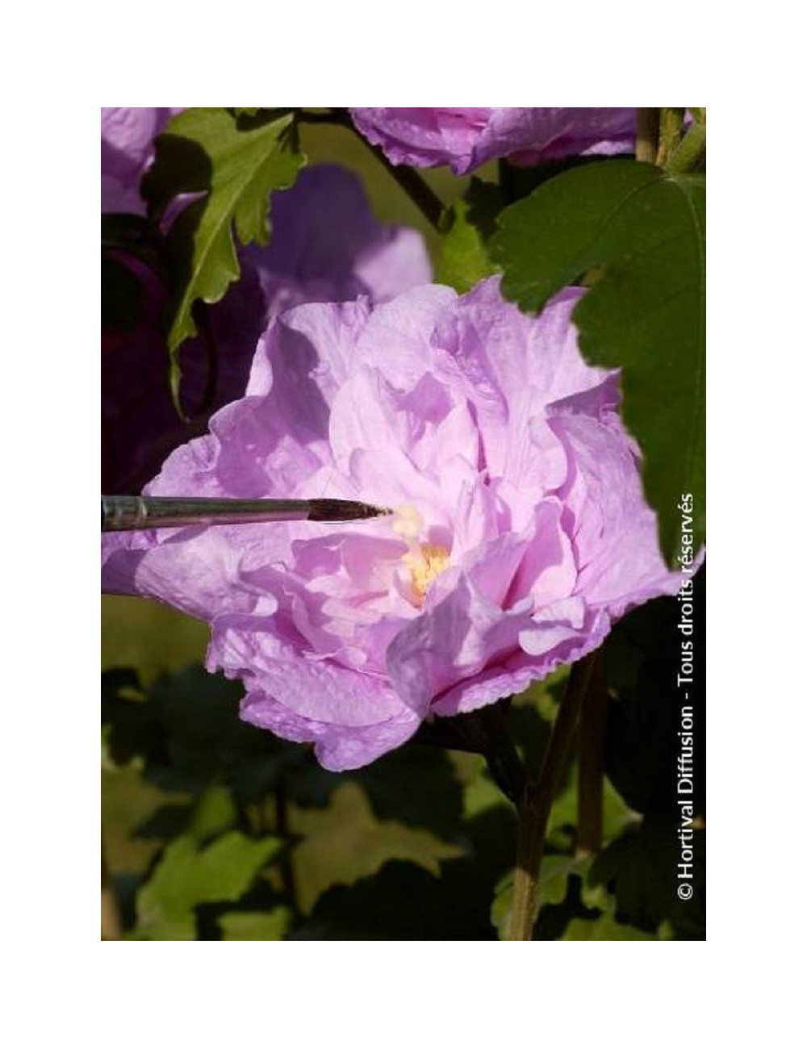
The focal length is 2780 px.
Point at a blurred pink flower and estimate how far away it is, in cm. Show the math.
Pixel: (265, 287)
Endpoints: (104, 436), (371, 215)
Size in pixels = √((371 − 104)² + (436 − 215)²) = 347 px
True size ≈ 5.6 cm
Depth = focal length × true size ÷ size in pixels = 2780 × 5.6 ÷ 347 = 44.9 cm
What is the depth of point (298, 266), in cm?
45.4
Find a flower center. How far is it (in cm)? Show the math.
Pixel: (419, 552)
Endpoints: (404, 503), (422, 602)
Size in pixels = √((422 − 404)² + (602 − 503)²) = 101 px
True size ≈ 1.5 cm
Depth = focal length × true size ÷ size in pixels = 2780 × 1.5 ÷ 101 = 41.3 cm
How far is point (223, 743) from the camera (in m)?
0.488
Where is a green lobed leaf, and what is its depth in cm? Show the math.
Pixel: (629, 307)
Endpoints: (584, 166), (704, 537)
Size in pixels = √((704 − 584)² + (537 − 166)²) = 390 px
True size ≈ 5.4 cm
Depth = focal length × true size ÷ size in pixels = 2780 × 5.4 ÷ 390 = 38.5 cm
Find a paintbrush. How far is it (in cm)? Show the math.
Pixel: (223, 512)
Endpoints: (101, 512), (390, 510)
Size in pixels = √((390 − 101)² + (512 − 510)²) = 289 px
True size ≈ 4.3 cm
Depth = focal length × true size ÷ size in pixels = 2780 × 4.3 ÷ 289 = 41.4 cm
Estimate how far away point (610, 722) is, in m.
0.446
